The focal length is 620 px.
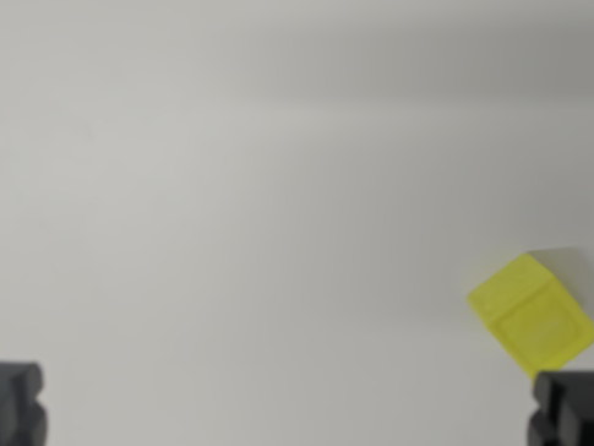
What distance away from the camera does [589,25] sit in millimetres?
401

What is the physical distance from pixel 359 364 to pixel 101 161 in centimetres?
24.1

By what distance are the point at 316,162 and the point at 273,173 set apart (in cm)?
3.1

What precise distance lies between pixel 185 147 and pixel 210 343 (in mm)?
149

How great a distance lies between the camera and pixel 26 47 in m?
0.426

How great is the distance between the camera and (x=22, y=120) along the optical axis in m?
0.437

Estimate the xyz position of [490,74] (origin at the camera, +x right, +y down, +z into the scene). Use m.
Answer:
(0.129, -0.099, 0.412)

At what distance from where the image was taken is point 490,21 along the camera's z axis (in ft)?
1.325

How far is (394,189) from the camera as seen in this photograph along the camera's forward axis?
43.4 centimetres

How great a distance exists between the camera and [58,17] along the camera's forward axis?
16.55 inches

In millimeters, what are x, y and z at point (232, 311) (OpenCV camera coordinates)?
(-48, 67, 461)

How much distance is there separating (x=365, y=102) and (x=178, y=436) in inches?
11.53

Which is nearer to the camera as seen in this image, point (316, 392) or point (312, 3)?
point (312, 3)

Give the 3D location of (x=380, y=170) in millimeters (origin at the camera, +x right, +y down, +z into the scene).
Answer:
(58, -36, 431)

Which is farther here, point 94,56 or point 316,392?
point 316,392

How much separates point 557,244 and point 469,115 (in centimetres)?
11.1

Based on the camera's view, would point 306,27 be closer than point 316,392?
Yes

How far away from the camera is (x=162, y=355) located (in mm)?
471

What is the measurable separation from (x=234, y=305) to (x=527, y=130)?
240 millimetres

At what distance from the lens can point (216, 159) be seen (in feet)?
1.428

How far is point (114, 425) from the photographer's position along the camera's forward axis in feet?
1.594
